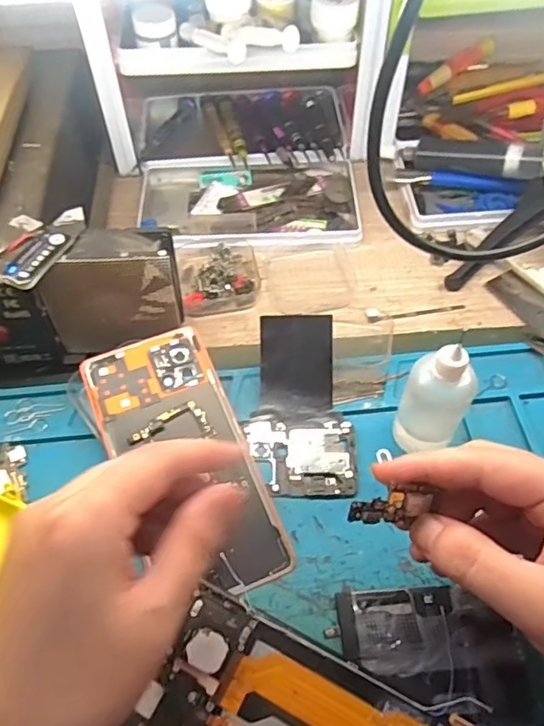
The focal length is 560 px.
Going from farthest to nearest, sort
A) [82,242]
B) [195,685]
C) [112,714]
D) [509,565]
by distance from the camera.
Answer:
[82,242]
[195,685]
[509,565]
[112,714]

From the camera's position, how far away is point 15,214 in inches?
13.29

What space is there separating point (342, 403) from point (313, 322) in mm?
53

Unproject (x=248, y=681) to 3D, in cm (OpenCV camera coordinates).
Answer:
(-1.1, 15.1, 25.6)

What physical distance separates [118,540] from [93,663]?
3.9cm

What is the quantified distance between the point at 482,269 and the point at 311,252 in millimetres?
128

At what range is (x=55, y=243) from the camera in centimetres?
31.5

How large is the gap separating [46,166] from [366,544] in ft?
1.01

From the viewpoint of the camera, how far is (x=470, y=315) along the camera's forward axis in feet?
1.33

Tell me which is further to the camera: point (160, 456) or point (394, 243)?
point (394, 243)

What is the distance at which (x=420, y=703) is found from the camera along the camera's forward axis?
9.82 inches

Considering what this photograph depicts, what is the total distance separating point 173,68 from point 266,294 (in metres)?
0.18

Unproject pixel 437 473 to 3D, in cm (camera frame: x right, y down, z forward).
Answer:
(6.9, 4.6, 23.3)

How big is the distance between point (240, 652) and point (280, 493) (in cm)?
8.8

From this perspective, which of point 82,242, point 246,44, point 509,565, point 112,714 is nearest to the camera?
point 112,714

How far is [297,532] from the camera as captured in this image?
1.005 feet

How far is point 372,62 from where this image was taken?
17.25 inches

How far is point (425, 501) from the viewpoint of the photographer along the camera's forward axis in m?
0.24

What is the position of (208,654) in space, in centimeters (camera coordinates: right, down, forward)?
(-3.1, 14.2, 26.2)

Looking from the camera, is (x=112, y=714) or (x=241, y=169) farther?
(x=241, y=169)

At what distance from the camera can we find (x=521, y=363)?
0.37m

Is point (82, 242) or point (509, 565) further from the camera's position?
point (82, 242)

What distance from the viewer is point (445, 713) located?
0.796 ft
